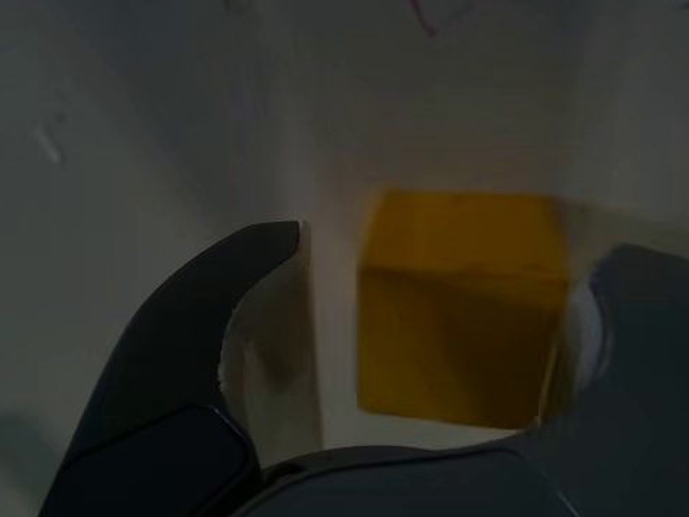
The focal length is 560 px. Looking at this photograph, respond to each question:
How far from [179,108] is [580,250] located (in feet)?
0.355

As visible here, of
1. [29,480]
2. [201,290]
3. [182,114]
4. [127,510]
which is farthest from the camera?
[29,480]

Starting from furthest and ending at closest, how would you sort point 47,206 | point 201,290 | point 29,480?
1. point 29,480
2. point 47,206
3. point 201,290

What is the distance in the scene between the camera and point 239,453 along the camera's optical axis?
66 mm

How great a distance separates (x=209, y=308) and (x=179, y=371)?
0.013 meters

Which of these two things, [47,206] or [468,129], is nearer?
[468,129]

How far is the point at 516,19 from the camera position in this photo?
121 mm

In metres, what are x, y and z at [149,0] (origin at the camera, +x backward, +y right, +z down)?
(-0.131, -0.047, -0.062)

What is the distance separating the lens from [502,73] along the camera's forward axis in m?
0.127

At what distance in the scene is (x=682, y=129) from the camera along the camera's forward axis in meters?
0.126

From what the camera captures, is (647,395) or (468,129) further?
(468,129)

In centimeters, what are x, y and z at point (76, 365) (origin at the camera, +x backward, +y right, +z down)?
(-19.7, -10.0, 4.0)

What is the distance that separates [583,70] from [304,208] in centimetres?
7.3

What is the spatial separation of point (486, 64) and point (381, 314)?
6.1 cm

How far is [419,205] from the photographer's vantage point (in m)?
0.135

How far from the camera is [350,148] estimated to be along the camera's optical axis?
0.141 m

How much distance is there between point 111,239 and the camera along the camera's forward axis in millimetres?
167

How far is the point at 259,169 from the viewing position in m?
0.147

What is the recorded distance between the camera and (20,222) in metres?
0.170

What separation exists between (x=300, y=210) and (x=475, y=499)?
104 mm

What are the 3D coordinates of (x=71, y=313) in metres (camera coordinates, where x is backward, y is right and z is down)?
(-0.185, -0.094, 0.019)

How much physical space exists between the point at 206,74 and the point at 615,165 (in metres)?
0.100
